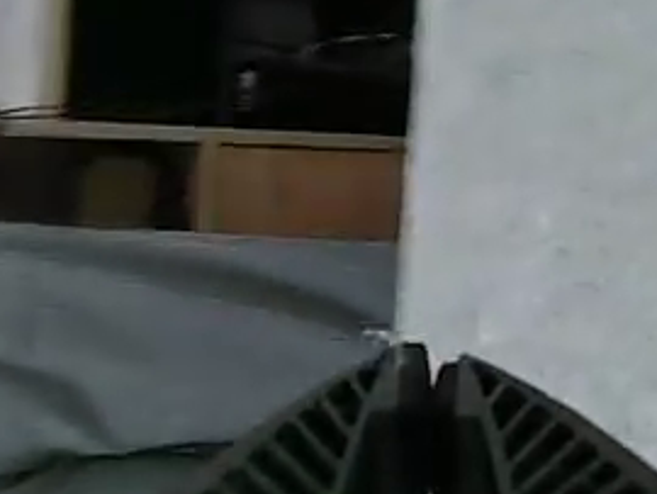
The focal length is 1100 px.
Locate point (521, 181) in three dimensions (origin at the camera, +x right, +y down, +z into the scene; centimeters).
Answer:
(8.1, -2.7, 45.7)

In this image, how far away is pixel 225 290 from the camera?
36.25 inches

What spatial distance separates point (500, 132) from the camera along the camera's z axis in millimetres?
471

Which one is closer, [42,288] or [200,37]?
[42,288]

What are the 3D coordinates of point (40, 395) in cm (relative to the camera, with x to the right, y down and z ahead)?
(-20.2, 10.5, 83.1)

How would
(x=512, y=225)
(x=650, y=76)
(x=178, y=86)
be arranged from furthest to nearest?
(x=178, y=86)
(x=512, y=225)
(x=650, y=76)

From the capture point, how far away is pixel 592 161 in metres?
0.414

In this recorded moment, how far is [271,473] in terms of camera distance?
0.363 ft

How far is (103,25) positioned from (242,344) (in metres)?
0.750

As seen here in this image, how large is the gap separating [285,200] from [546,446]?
1.145 metres

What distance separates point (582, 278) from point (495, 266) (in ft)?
0.201

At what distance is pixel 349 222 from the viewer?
1277 mm

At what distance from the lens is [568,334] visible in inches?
16.95

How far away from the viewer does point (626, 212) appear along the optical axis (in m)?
0.397

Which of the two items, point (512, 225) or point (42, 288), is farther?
point (42, 288)

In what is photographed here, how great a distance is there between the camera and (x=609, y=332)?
407 millimetres

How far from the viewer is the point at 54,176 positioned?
1141 mm

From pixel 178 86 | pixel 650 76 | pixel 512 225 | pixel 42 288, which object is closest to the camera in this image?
pixel 650 76

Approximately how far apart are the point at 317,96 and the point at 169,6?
254 mm

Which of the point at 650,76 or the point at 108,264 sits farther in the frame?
the point at 108,264

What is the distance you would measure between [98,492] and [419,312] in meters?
0.407

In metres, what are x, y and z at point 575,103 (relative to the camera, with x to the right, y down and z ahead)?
(0.096, -0.056, 0.423)

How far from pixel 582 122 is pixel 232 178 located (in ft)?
2.738
